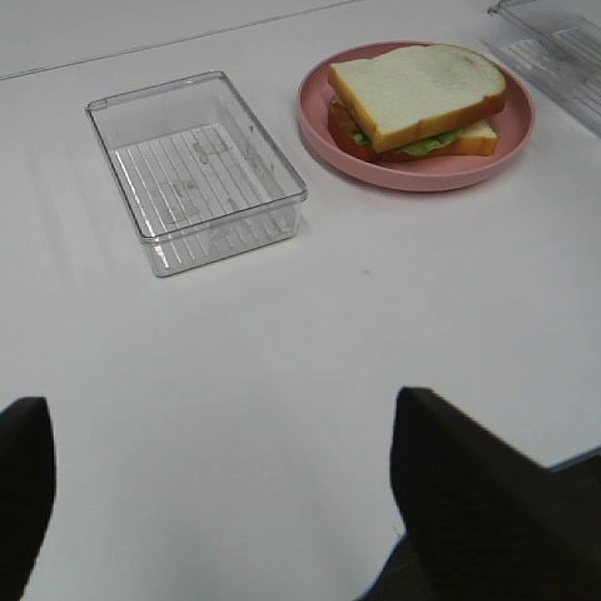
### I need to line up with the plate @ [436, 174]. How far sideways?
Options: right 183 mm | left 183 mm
right 183 mm

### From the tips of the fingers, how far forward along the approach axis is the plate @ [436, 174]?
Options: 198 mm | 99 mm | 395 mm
395 mm

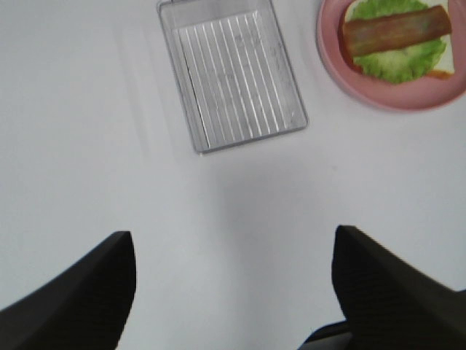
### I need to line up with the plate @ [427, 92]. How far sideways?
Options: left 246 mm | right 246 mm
right 246 mm

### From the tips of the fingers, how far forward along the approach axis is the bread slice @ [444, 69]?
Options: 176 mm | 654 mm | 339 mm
339 mm

